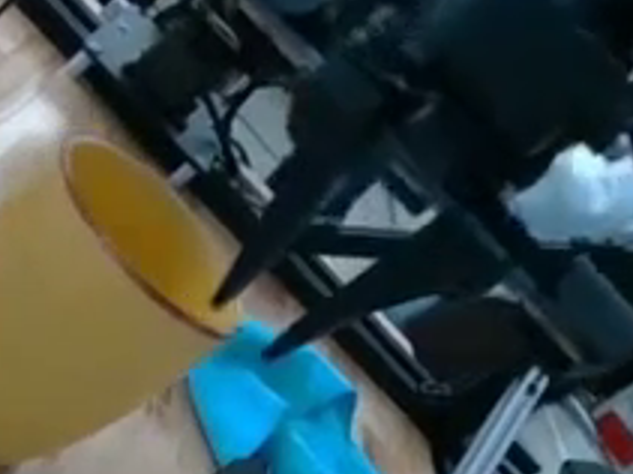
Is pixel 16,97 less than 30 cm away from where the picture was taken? no
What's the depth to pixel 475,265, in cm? The depth is 32.6 cm.
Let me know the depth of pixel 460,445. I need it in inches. 32.4 in.
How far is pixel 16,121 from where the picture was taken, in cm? Roughly 59.1 cm.
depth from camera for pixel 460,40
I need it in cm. Its depth is about 30.4 cm.
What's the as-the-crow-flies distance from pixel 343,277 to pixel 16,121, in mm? They're about 318 mm apart.
